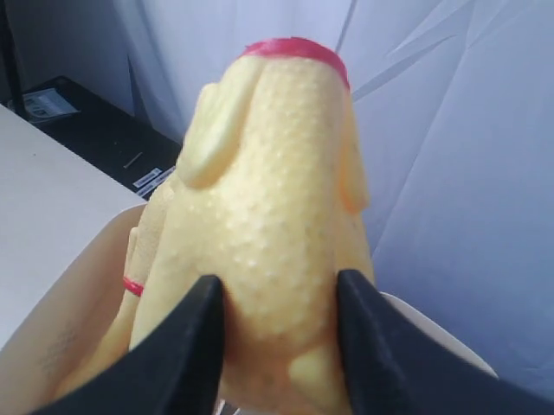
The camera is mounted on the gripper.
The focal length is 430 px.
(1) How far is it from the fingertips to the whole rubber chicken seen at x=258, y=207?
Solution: 1.2 in
